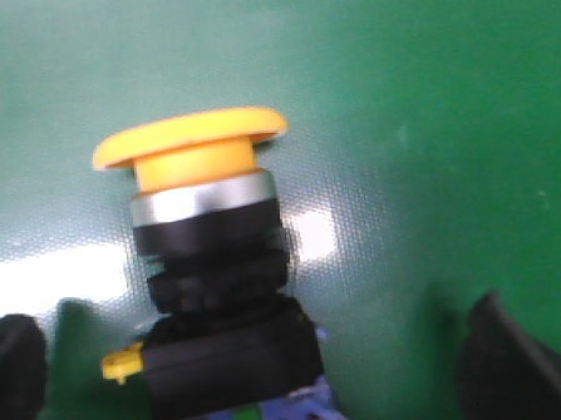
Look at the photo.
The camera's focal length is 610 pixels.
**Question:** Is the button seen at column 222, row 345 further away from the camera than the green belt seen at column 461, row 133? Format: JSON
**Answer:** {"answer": false}

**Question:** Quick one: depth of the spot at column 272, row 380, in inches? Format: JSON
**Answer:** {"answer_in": 4}

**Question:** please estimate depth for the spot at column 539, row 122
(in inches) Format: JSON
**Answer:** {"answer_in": 6}

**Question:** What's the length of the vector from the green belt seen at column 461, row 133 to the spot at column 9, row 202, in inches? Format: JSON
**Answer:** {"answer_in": 4}

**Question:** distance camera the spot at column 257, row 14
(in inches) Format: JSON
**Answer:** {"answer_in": 6}

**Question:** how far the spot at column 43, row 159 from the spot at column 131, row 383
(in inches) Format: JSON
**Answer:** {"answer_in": 2}

